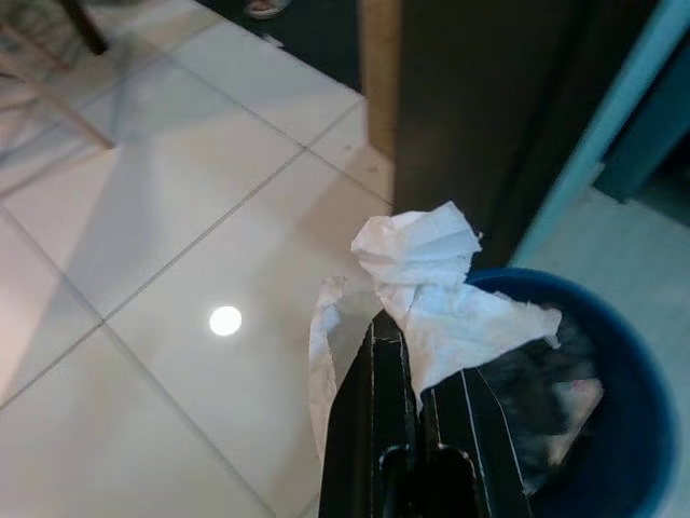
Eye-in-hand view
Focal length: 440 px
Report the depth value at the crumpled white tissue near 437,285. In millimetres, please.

89 millimetres from the camera.

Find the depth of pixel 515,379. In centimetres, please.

Pixel 515,379 sits about 55.7 centimetres away.

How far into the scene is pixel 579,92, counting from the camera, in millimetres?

About 345 millimetres from the camera.

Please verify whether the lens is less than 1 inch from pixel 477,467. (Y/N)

N

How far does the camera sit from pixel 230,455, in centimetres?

Roughly 73.8 centimetres.

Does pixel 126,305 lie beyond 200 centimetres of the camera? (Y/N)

N

